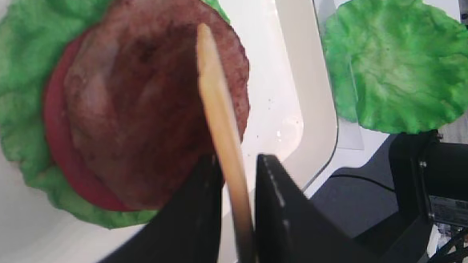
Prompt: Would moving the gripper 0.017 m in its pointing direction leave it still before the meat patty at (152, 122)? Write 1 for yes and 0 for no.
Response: 1

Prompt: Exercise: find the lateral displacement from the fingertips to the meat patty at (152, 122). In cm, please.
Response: left 3.2 cm

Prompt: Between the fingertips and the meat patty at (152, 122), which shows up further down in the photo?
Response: the fingertips

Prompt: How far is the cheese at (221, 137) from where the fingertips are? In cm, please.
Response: 2.0 cm

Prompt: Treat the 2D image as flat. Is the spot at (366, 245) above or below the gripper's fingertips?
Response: below

